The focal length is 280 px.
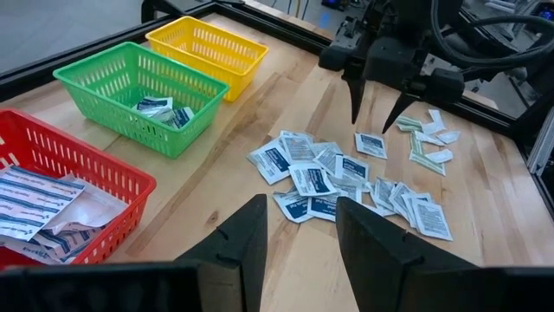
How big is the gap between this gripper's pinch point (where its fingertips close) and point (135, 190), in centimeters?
18.6

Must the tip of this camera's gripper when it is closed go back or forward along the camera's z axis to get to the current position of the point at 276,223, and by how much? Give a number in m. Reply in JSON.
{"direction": "forward", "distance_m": 0.188}

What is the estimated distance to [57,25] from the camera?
1.98 metres

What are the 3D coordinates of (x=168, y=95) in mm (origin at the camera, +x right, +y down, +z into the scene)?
(-152, -85, 382)

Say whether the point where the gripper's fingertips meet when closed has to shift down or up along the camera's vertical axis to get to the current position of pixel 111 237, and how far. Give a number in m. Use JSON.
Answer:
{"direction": "down", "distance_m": 0.040}

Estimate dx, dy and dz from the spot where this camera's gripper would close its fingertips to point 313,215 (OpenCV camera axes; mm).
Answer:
(28, 45, 206)

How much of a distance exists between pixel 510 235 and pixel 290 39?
54.0 cm

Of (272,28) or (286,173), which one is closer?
(286,173)

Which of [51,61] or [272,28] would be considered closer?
[51,61]

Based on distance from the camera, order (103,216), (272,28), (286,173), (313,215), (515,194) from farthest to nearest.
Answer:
(272,28) → (515,194) → (286,173) → (313,215) → (103,216)

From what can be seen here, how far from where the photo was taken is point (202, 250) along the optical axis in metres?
0.06

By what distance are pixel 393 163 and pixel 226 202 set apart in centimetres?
26.5

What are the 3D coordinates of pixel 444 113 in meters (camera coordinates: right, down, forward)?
(0.355, -0.097, 0.598)

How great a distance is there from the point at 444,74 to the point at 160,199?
14.41 inches

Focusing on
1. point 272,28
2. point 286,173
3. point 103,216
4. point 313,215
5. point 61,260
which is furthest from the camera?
point 272,28

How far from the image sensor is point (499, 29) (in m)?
0.87

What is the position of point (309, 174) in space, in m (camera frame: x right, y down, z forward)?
(0.037, 0.020, 0.350)

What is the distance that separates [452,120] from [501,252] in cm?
31.7

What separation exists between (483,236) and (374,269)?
1.262ft

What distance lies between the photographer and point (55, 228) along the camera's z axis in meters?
0.20

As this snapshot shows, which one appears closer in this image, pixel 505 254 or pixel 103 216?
pixel 103 216

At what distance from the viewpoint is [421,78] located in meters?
0.36

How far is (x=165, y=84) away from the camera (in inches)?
14.74

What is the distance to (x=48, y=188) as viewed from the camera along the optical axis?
22.9 centimetres

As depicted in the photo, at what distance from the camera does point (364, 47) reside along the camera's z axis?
1.888ft

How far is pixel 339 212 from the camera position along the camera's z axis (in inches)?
3.99

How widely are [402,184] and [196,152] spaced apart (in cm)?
27.5
